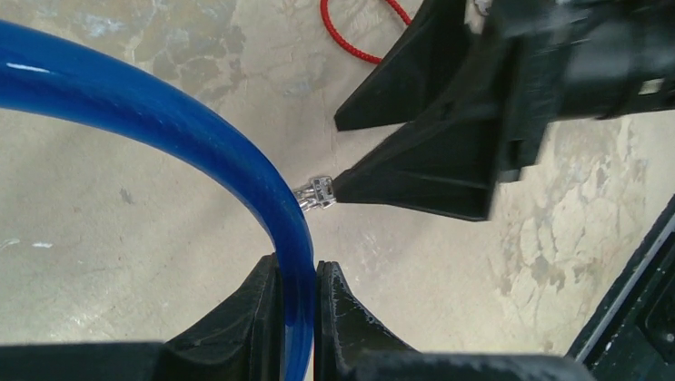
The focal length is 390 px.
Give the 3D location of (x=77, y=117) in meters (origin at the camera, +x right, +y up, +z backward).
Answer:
(-0.051, 0.014, -0.075)

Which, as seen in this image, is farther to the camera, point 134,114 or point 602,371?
point 602,371

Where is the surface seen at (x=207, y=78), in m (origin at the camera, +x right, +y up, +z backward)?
(-0.089, 0.076, -0.266)

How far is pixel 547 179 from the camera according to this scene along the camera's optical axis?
0.388m

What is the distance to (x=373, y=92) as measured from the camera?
23.9 centimetres

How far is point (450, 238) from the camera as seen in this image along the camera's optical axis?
0.338 m

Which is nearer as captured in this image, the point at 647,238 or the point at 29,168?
the point at 29,168

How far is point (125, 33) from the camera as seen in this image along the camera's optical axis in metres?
0.247

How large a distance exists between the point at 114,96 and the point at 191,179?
0.191 metres

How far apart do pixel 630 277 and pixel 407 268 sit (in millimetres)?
285

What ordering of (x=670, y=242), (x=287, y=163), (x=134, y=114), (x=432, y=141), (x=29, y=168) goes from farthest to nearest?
(x=670, y=242) → (x=287, y=163) → (x=29, y=168) → (x=432, y=141) → (x=134, y=114)

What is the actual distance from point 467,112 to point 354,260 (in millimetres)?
169

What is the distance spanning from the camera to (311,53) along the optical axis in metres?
0.297

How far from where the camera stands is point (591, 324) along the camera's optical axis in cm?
40.5

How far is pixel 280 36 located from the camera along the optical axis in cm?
28.8

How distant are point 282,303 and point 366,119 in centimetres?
17.8

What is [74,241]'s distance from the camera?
22.9 cm

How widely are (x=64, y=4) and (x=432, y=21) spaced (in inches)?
8.66

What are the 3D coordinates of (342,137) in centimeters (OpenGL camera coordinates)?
(0.3, 4.1, -30.3)

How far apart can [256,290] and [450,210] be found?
0.417 ft

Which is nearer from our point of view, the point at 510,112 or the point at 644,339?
the point at 510,112

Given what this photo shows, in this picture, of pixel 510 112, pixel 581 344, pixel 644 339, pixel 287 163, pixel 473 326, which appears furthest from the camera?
pixel 644 339

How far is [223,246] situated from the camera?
0.264 meters
